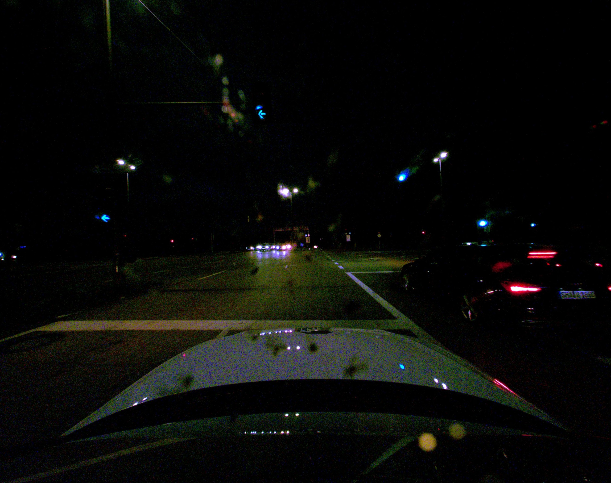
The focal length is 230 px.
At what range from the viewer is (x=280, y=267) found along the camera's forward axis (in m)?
14.9

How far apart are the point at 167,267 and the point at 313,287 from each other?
1409 cm

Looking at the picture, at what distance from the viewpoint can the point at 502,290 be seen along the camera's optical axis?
140 inches

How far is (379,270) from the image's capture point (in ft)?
40.2

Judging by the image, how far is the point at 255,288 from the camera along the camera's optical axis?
25.8 ft

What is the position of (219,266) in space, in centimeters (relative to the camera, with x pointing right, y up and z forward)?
(-654, -189, 1658)

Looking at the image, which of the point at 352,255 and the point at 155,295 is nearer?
the point at 155,295

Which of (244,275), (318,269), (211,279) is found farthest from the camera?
(318,269)

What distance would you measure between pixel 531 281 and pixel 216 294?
7.19 meters

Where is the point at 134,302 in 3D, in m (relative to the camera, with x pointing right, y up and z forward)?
(-4.81, -1.69, 6.27)

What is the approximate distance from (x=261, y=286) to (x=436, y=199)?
57.3 m

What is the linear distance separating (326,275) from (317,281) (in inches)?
78.9

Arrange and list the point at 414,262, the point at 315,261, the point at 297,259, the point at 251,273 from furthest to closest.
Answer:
the point at 297,259 → the point at 315,261 → the point at 251,273 → the point at 414,262

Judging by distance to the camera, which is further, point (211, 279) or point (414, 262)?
point (211, 279)

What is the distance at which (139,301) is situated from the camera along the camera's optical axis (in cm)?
632

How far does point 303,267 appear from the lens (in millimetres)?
14498

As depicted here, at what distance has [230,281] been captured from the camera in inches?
370

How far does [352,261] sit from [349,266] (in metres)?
3.90

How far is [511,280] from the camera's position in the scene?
3420 mm

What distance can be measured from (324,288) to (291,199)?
118ft

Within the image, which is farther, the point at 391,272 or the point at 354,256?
the point at 354,256

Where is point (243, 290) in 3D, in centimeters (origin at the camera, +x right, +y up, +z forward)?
(-221, -167, 764)

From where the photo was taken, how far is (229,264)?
18.0m
